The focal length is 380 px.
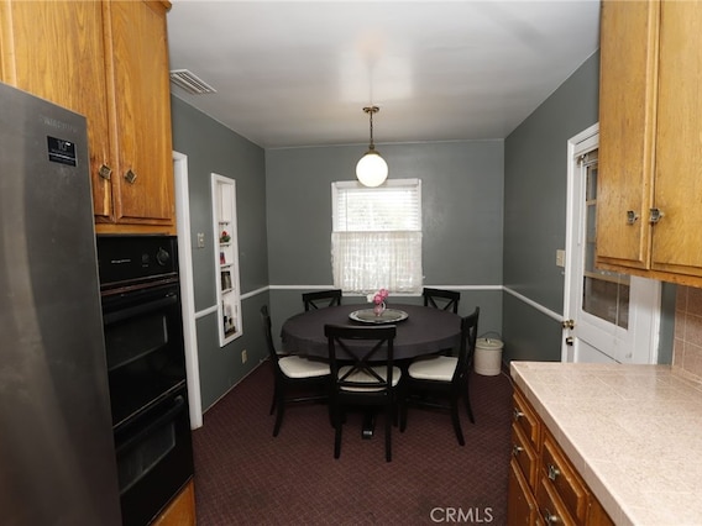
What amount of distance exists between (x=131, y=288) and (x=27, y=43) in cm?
78

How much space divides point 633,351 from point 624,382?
1.70 feet

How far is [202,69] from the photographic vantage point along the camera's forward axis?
2.38 meters

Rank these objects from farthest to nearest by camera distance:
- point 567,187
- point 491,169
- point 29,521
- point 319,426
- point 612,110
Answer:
point 491,169, point 319,426, point 567,187, point 612,110, point 29,521

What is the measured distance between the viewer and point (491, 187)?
4153 mm

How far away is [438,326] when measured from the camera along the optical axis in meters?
2.87

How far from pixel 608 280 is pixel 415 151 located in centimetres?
268

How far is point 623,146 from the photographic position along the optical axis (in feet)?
4.20

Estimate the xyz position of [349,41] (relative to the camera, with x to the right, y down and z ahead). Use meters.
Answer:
(-0.01, -1.18, 2.02)

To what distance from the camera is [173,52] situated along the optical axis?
2153 mm

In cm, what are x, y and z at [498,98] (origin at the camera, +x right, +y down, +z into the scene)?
(114, -127, 285)

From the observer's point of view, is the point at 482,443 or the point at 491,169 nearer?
the point at 482,443

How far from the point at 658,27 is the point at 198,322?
314 cm

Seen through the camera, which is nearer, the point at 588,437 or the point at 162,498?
the point at 588,437

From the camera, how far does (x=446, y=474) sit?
2.28 m

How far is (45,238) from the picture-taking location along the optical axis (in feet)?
3.12

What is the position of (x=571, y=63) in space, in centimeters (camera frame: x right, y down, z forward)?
(134, -121, 223)

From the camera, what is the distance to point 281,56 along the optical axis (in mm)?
2194

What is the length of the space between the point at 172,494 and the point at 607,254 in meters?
2.03

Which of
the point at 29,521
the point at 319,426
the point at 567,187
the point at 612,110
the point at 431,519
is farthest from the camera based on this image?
the point at 319,426

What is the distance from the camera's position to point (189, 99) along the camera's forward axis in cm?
290

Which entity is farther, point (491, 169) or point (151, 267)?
point (491, 169)

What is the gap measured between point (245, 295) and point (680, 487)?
3.66 metres
